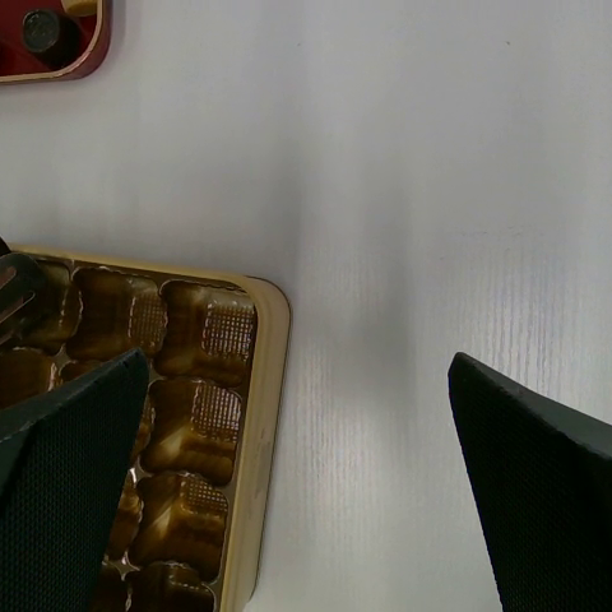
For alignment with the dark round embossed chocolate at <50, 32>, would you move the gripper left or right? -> left
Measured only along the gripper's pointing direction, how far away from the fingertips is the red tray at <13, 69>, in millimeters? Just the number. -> 199
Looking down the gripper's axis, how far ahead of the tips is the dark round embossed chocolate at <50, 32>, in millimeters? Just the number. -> 195
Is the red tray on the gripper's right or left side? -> left
